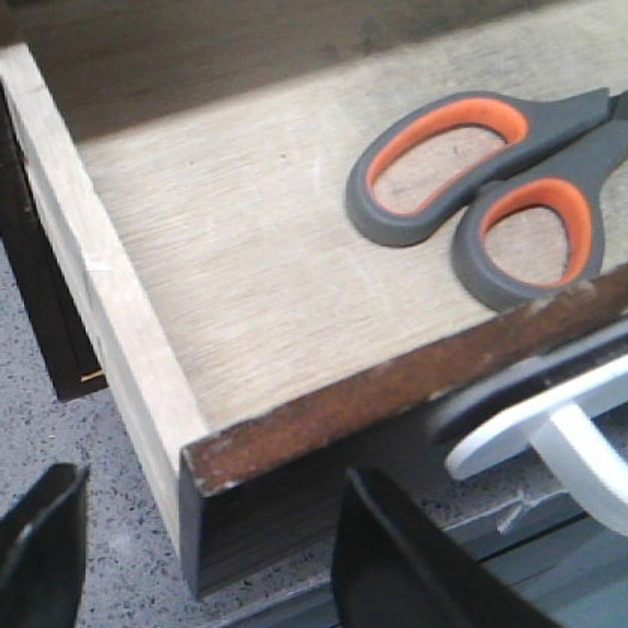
To get the tool pointing straight at the drawer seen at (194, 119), which way do I go and by how much?
=> 0.5cm left; 4.3cm up
Ignoring left-right and up-down, how far ahead of the fingers along the gripper's axis is the drawer?
=> ~16.7cm
distance left right from fingers to the grey-and-orange scissors handle seen at (535, 128)?
=> 11.0cm right
Give me the range from the camera to the grey-and-orange scissors handle seen at (535, 128).
=> ~25.1cm
How much should the hand move up or down, in its own frame, to line up with the grey-and-orange scissors handle seen at (535, 128)?
=> 4.0cm up
